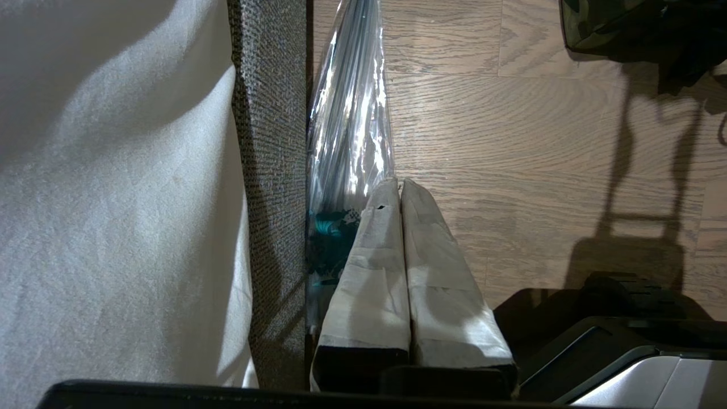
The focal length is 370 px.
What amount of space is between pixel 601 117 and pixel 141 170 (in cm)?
58.7

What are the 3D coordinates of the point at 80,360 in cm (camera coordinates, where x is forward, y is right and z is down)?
(9.2, -7.2, 3.9)

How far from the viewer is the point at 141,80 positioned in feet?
0.41

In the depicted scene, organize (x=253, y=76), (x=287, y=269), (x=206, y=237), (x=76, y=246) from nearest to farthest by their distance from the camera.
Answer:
(x=76, y=246)
(x=206, y=237)
(x=253, y=76)
(x=287, y=269)

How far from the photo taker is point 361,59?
499 millimetres

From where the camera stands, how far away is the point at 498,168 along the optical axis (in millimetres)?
533

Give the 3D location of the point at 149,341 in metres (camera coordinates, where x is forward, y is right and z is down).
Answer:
(0.113, -0.067, 0.041)

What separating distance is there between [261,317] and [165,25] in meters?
0.18

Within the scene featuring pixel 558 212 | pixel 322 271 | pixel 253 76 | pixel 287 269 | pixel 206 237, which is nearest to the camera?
pixel 206 237

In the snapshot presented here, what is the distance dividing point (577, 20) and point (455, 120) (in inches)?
7.78

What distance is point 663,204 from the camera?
535 millimetres

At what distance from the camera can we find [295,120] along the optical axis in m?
0.36

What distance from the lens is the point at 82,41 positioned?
3.81 inches

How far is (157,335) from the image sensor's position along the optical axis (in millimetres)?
117

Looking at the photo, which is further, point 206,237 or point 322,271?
point 322,271

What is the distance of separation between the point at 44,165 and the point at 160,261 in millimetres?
44

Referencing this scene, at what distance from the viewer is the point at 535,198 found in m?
0.54

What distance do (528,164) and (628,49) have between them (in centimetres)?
19.0

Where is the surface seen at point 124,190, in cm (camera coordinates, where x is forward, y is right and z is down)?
(11.4, -7.5, -0.6)

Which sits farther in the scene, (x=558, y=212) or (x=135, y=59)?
(x=558, y=212)

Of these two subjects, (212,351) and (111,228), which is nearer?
(111,228)

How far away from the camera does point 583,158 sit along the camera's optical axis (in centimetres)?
52.9

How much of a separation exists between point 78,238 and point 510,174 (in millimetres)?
527
